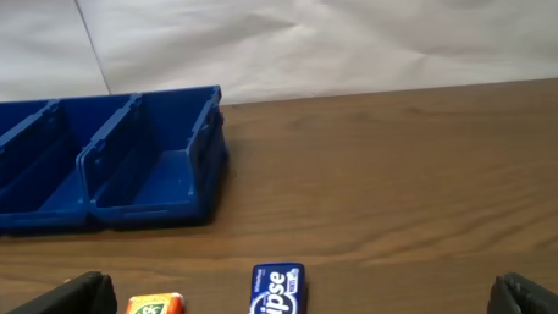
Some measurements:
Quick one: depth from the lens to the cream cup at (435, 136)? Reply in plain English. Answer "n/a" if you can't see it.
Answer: n/a
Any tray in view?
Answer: Yep
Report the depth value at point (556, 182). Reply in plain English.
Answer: Looking through the camera, point (556, 182) is about 380 millimeters away.
